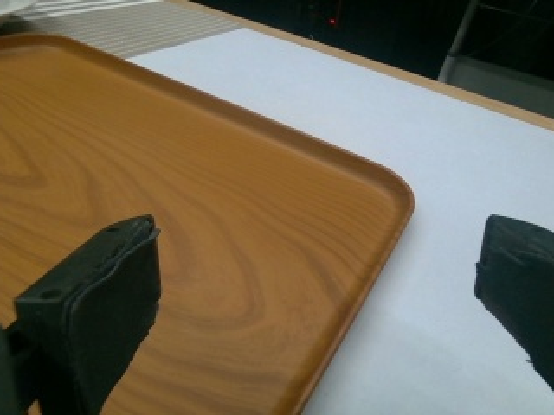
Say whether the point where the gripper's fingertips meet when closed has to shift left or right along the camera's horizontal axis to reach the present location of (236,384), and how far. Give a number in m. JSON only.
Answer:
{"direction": "left", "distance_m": 0.027}

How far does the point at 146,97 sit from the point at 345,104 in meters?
0.174

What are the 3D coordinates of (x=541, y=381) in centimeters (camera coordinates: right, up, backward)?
(11.3, -7.4, -15.7)

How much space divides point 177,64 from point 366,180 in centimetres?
23.7

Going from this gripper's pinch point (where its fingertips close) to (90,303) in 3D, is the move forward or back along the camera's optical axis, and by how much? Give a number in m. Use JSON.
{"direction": "back", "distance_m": 0.048}

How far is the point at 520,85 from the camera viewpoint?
4.801 ft

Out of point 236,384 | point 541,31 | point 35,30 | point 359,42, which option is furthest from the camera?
point 359,42

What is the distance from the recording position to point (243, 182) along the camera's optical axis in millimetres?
231

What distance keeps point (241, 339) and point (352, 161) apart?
0.145 metres

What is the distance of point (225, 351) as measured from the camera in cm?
14.7

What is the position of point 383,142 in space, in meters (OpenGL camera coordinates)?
(0.086, 0.052, -0.300)

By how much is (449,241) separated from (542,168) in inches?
5.92

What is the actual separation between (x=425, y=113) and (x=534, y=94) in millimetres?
1450

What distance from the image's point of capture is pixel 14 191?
0.663 ft

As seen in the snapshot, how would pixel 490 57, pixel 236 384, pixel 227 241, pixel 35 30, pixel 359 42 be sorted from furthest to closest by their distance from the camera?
1. pixel 359 42
2. pixel 490 57
3. pixel 35 30
4. pixel 227 241
5. pixel 236 384

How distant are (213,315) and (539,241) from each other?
122 mm

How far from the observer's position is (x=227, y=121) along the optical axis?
0.286 m

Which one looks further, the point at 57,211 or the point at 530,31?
the point at 530,31

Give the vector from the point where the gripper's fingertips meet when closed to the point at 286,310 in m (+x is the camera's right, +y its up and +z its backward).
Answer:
(-0.008, -0.039, -0.053)

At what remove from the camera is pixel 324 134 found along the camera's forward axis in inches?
11.82

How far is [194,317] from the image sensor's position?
15.7cm

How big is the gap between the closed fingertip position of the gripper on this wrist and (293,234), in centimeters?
9.0

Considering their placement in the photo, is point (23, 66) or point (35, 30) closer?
point (23, 66)

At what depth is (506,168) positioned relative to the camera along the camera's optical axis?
292mm

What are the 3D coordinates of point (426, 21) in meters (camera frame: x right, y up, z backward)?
(0.609, 0.757, -1.505)

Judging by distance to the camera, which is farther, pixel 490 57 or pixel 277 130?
pixel 490 57

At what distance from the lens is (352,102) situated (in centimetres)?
35.3
